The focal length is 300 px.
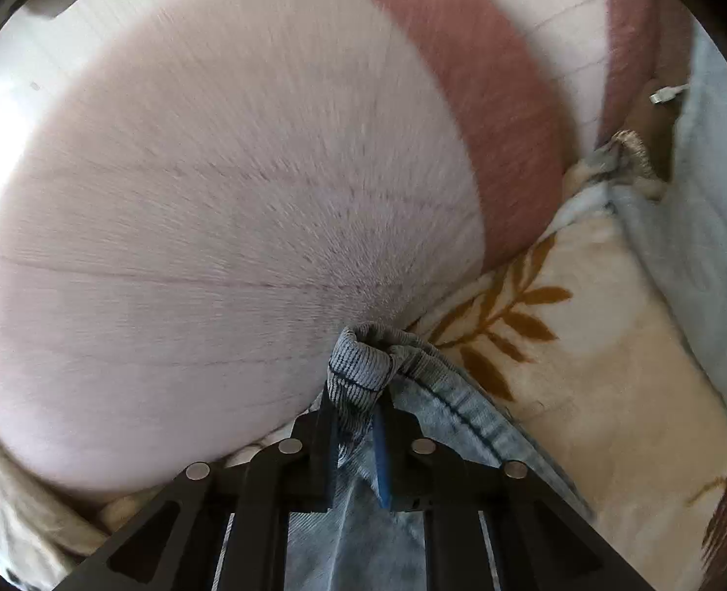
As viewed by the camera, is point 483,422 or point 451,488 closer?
point 451,488

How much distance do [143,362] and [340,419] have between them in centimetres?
7.1

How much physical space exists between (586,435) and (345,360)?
0.326ft

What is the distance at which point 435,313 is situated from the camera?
119 millimetres

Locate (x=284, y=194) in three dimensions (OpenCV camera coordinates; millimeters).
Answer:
(-19, -25, 70)

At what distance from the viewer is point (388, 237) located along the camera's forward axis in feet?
0.286

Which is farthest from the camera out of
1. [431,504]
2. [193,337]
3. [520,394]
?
[520,394]

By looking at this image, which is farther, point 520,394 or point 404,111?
point 520,394

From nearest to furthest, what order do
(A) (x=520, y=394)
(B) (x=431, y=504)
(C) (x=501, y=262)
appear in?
(B) (x=431, y=504)
(A) (x=520, y=394)
(C) (x=501, y=262)

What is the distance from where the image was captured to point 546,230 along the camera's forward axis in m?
0.124

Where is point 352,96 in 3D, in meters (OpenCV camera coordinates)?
(-0.002, -0.051, 0.064)

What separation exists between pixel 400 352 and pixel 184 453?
0.105 m

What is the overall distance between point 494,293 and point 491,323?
0.045 ft

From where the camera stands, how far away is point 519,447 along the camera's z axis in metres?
0.086

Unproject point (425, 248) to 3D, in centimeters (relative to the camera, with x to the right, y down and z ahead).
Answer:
(2.0, -1.5, 9.5)

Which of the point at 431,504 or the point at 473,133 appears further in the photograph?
the point at 473,133

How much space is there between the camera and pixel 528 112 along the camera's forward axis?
8.7 centimetres

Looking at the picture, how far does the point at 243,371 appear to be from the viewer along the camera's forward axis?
92 millimetres

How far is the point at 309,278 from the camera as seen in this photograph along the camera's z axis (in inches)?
3.31

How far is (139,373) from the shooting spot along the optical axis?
75 mm

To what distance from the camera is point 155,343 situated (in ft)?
0.242

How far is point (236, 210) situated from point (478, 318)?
0.097 meters

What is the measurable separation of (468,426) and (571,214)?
0.117m
